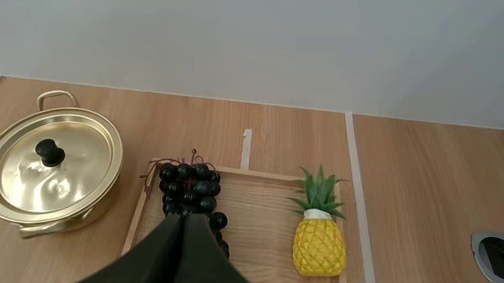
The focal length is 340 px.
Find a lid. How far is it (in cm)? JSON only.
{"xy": [55, 162], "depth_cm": 40.7}
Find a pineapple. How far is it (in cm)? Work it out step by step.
Pixel: (319, 249)
Opposite edges: (316, 177), (318, 276)
Apparent span = √((318 − 316)² + (276 − 177)²) = 99 px
Real span ≈ 11.3 cm
Distance = focal length × real span ÷ apparent span = 340 × 11.3 ÷ 99 = 38.8 cm
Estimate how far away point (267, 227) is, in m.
0.436
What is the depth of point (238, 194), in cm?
46.4
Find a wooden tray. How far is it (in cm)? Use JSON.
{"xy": [259, 234], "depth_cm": 43.0}
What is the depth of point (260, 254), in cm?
41.5
